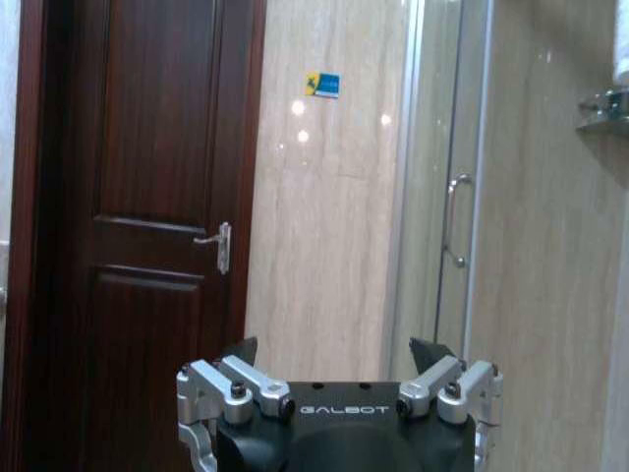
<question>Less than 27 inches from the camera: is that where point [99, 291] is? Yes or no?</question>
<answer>no</answer>
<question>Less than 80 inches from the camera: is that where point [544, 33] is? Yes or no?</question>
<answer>yes</answer>
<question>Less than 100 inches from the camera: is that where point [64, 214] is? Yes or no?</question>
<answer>yes</answer>
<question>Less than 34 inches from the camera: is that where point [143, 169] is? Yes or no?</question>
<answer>no</answer>
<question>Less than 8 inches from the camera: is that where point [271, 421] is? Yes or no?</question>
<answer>yes</answer>
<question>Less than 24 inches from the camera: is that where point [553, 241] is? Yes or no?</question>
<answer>no</answer>
